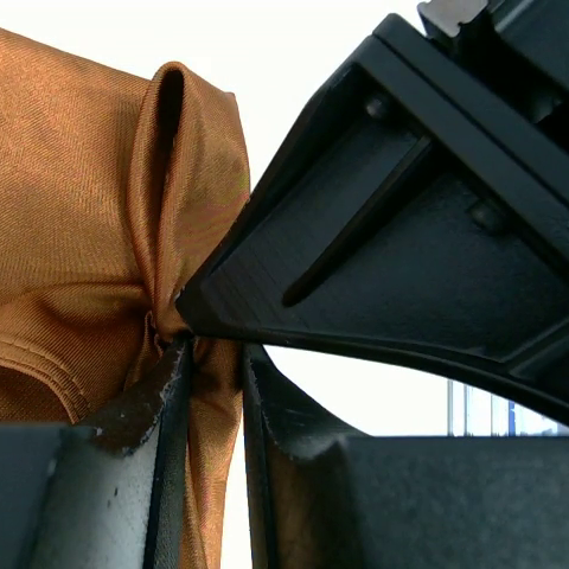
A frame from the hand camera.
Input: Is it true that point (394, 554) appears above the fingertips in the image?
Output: nope
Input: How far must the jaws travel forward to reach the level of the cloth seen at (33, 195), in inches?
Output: 0.8 inches
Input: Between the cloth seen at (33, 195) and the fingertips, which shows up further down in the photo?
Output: the fingertips
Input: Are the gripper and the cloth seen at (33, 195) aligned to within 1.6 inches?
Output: nope
